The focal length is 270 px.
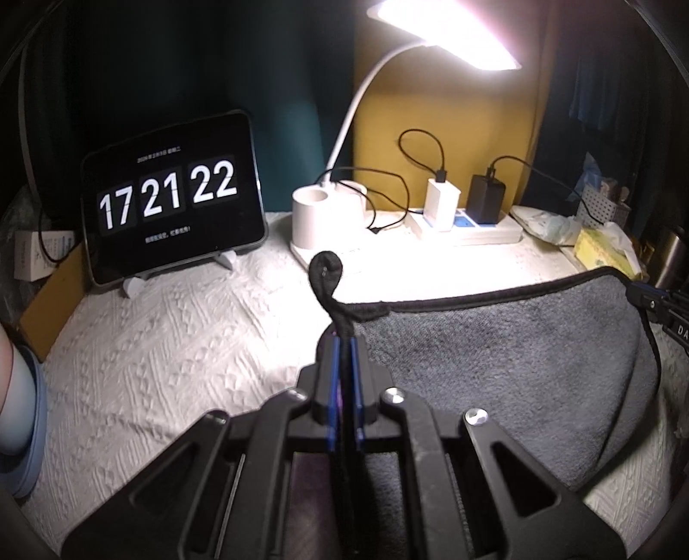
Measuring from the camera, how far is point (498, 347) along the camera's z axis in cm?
14.1

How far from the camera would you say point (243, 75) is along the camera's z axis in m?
0.245

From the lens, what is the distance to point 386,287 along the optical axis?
27.5 centimetres

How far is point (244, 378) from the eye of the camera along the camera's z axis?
0.611 feet

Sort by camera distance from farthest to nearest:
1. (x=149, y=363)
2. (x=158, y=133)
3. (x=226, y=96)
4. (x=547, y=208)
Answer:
(x=547, y=208) → (x=226, y=96) → (x=158, y=133) → (x=149, y=363)

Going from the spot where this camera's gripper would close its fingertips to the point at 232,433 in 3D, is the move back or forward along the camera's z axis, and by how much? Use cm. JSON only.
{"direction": "back", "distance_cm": 6.6}

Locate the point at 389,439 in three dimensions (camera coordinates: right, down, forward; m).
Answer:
(0.013, 0.046, 0.065)

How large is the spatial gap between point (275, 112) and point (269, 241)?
6.80 inches

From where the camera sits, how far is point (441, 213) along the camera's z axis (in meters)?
0.314

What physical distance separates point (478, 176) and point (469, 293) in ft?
0.598

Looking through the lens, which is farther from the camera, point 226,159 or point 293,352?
point 226,159

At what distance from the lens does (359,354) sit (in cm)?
10.3

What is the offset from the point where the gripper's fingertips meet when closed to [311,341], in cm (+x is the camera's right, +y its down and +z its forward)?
(-2.7, 1.9, 8.8)

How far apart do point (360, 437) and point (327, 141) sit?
13.95 inches

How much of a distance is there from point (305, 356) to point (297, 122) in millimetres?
282

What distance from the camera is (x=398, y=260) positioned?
0.312 meters

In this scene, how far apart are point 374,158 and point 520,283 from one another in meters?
0.261

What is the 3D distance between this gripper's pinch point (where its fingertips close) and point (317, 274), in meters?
0.043

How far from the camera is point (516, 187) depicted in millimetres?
363

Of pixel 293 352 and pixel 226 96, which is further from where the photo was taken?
pixel 226 96

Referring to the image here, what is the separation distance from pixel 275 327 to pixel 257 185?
18.0cm

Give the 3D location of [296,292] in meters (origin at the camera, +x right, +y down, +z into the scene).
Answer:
(-0.047, 0.015, 0.264)

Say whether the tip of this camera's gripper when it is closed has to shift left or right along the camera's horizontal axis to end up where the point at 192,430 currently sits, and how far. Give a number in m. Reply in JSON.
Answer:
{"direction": "left", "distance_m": 0.043}

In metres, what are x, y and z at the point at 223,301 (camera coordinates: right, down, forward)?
(-0.121, 0.024, 0.248)

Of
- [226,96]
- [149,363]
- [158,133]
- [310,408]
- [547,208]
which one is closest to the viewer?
[310,408]

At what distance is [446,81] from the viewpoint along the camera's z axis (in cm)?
25.2
